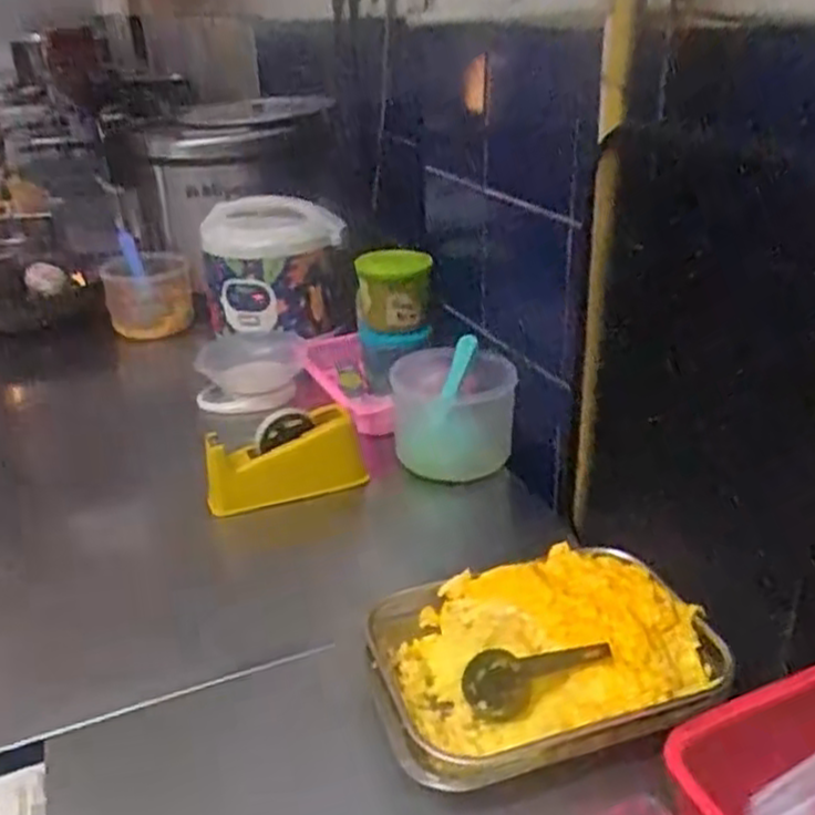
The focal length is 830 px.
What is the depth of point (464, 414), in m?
1.07
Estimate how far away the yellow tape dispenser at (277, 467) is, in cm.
106.5
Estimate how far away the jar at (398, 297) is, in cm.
128.2
